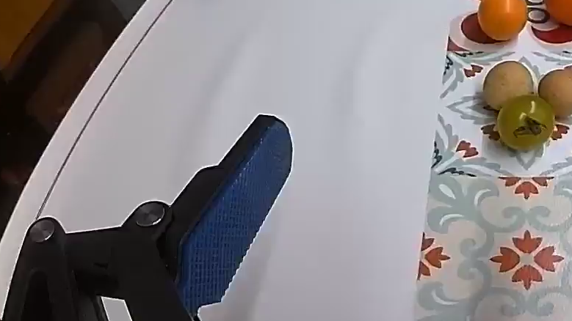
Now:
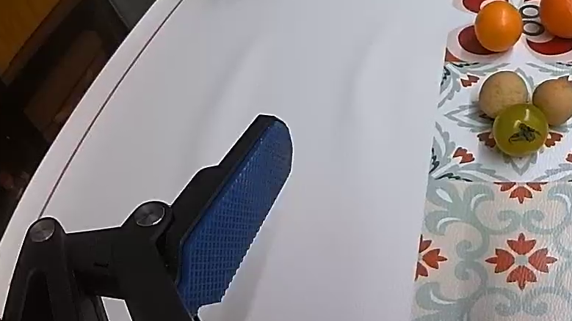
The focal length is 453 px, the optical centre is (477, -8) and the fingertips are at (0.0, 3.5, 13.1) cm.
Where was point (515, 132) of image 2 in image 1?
[520, 124]
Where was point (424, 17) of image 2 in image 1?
[425, 5]
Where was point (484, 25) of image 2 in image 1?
[488, 12]
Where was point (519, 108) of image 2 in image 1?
[524, 99]
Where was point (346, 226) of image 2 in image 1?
[346, 224]
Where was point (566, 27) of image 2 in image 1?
out of view
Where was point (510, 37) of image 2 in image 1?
[515, 25]
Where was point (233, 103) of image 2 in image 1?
[230, 95]
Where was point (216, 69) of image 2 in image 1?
[213, 61]
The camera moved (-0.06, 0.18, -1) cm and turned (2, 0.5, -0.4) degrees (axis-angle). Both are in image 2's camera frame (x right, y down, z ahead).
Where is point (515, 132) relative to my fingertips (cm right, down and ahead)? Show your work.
In image 1: (520, 124)
Lens distortion: small
Without the rotation = (520, 124) rotated by (-2, -0.5, 0.4) degrees = (515, 142)
Disparity in y = 142 - 132 = 10 px
Pixels from centre = 142 - (-8) = 150 px
Depth = (focal length * move down - pixels from centre * move ahead) / disparity = (453 * 0.18 - 150 * (-1)) / 10 = (81.54 - (-150)) / 10 = 231.54 / 10 = 23.2 cm
Right of the camera ~ 2.0 cm
Down from the camera ~ 7.5 cm
From the fingertips = (right, down, depth) - fingertips = (2.0, 7.5, 23.2) - (0.0, 3.5, 13.1) = (2.0, 4.0, 10.1) cm
Would the fingertips close on that exact spot? no
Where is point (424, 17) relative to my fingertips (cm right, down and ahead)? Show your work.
In image 1: (425, 5)
Lens distortion: small
Without the rotation = (425, 5) rotated by (-2, -0.5, 0.4) degrees = (421, 20)
Disparity in x = 421 - 424 = -3 px, too small to triangulate
Depth ~ 33.9 cm
Right of the camera = (x - centre x) * depth / focal length = (424 - 477) * 33.9 / 453 = -4.0 cm
Down from the camera = (y - centre y) * depth / focal length = (17 - (-8)) * 33.9 / 453 = 1.9 cm
From the fingertips = (right, down, depth) - fingertips = (-4.0, 1.9, 33.9) - (0.0, 3.5, 13.1) = (-4.0, -1.6, 20.8) cm
Would the fingertips close on that exact spot? no
